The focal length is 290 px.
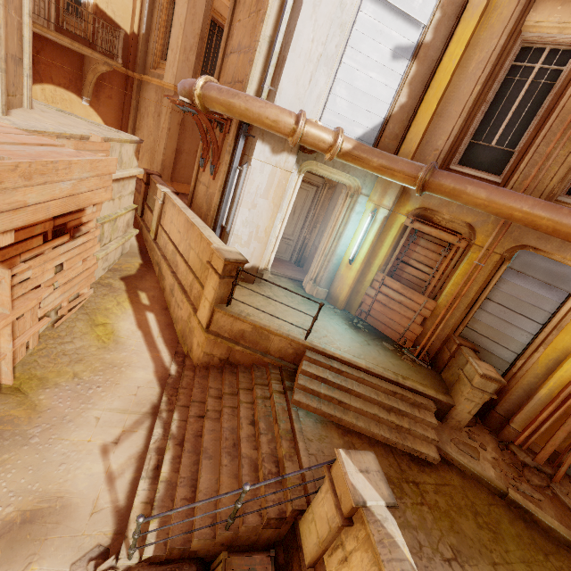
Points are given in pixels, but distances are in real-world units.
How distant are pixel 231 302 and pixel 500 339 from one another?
6358mm

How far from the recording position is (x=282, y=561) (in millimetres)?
4082

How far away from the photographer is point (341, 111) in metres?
6.73

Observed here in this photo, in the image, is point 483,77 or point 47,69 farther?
point 47,69

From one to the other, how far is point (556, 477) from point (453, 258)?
4.87m

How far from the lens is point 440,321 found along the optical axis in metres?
7.21

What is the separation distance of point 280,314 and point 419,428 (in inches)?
149

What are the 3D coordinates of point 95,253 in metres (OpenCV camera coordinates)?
(-5.29, -0.88, 7.93)

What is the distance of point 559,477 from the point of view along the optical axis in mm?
5699

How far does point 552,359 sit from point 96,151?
1073 centimetres

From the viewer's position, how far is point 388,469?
4.92 meters

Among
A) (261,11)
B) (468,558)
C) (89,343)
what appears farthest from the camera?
(89,343)

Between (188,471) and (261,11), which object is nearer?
(188,471)

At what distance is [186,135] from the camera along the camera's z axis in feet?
46.4

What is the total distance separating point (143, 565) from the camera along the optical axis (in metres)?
3.89

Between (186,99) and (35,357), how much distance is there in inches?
256

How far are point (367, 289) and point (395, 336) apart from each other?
1514 millimetres

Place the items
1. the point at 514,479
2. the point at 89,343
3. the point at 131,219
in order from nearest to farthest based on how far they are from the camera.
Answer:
the point at 514,479, the point at 89,343, the point at 131,219

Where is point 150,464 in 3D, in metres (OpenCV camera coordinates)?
(-2.37, 3.14, 5.02)

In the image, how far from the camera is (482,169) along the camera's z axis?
6.79m

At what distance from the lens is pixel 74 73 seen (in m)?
12.3

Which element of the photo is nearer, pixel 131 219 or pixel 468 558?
pixel 468 558

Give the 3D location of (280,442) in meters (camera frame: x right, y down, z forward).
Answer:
(-0.08, 2.66, 4.85)
